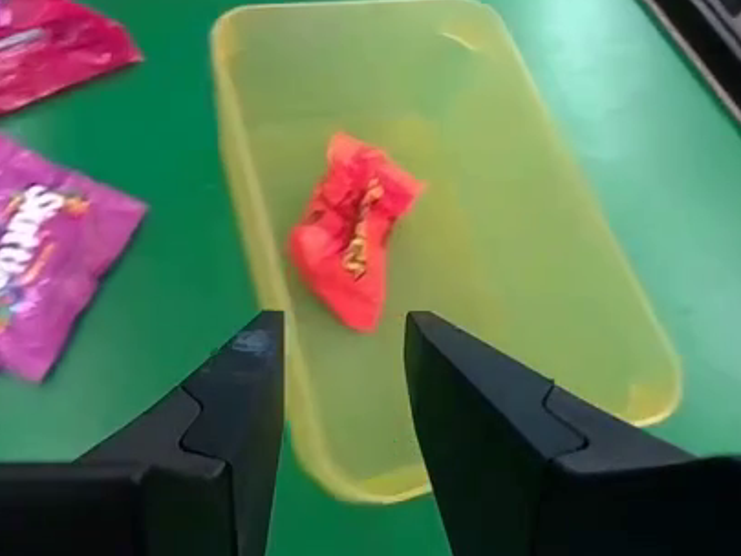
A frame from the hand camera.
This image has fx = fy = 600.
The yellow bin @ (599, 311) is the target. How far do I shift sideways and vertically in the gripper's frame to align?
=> It's 9.8 centimeters to the right and 4.5 centimeters down in the gripper's frame.
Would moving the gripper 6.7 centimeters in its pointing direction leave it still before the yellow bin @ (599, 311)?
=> Yes.
